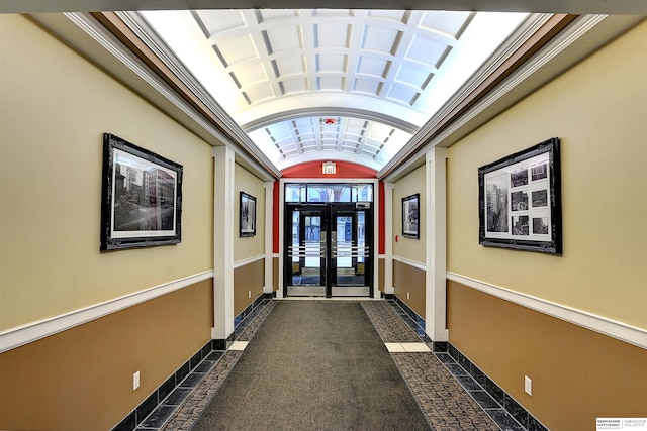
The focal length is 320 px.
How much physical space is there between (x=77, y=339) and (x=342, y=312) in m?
4.64

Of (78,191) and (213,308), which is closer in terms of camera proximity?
(78,191)

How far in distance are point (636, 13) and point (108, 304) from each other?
10.3ft

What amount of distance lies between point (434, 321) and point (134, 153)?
3.80 metres

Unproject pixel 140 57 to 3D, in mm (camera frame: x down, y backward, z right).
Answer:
(-1081, -2158, -1249)

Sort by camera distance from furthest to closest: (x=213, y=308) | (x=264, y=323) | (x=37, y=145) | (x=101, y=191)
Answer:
(x=264, y=323), (x=213, y=308), (x=101, y=191), (x=37, y=145)

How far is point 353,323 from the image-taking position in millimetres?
5293

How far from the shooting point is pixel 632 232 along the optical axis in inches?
64.8

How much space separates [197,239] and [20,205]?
2.13 meters

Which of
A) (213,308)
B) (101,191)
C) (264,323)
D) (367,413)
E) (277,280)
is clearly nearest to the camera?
(101,191)

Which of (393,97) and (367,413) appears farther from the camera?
(393,97)

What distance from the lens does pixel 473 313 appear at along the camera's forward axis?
11.1 feet

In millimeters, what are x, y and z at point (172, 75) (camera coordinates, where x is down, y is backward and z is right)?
(-1114, -2514, -1198)

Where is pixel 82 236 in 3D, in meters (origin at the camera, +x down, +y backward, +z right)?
(0.13, -1.95, -1.48)

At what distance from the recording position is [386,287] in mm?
7281

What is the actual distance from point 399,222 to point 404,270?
3.30ft

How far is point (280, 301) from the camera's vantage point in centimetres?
699

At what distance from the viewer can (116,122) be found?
2271 mm

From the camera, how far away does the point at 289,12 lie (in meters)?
2.88

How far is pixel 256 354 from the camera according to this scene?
392cm

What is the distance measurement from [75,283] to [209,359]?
2311 millimetres

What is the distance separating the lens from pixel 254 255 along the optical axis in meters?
6.34
